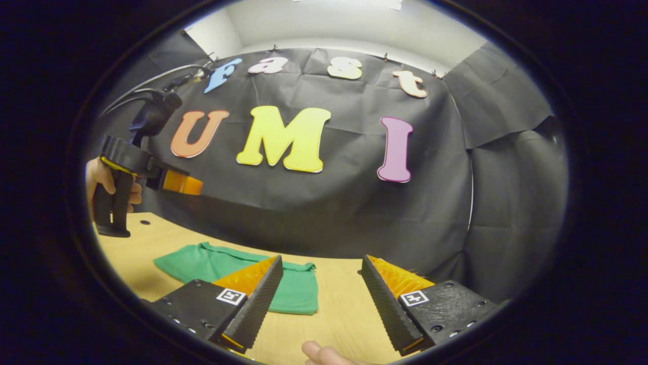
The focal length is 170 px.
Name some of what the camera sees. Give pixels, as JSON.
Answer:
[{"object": "table", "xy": [339, 309]}]

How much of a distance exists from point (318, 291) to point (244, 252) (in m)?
0.297

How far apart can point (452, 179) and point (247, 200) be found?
2.918ft

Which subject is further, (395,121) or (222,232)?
(395,121)

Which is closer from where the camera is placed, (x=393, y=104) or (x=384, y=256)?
(x=384, y=256)

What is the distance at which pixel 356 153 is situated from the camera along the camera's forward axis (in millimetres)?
597

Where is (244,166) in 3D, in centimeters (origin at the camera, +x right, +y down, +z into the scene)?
(-31.3, -9.2, 56.5)

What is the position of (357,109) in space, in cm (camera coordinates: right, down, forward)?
(14.3, -39.4, 63.8)

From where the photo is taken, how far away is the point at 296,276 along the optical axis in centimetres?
38.6

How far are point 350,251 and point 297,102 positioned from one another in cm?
75.3

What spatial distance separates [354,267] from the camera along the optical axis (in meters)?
0.498

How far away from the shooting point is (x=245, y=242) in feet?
1.784

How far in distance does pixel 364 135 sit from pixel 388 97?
33.3 cm

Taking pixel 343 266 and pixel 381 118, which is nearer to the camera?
pixel 343 266

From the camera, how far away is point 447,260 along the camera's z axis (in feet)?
1.667

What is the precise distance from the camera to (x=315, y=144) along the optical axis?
0.600 metres

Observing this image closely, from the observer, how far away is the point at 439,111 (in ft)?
2.105

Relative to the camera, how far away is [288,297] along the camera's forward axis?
269 millimetres
